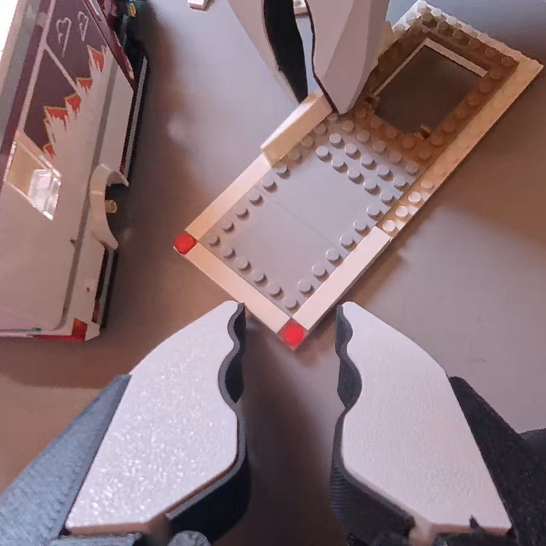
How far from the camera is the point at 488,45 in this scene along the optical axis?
0.184 m

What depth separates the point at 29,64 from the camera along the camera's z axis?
0.127 m

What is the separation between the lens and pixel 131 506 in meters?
0.061

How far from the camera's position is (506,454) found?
2.66 inches

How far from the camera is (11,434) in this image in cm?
14.2

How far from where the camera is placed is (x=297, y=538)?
115mm

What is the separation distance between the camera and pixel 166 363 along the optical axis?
96 millimetres

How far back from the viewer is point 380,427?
7.4 cm

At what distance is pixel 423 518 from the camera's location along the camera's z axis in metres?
0.056
